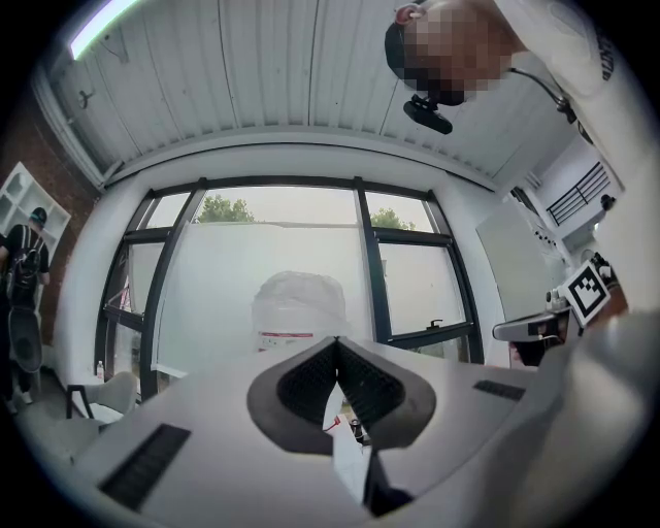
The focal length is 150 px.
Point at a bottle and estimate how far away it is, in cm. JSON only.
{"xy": [299, 309], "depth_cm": 35.0}
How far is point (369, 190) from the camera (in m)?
1.467
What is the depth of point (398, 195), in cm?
154.8
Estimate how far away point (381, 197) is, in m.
1.504
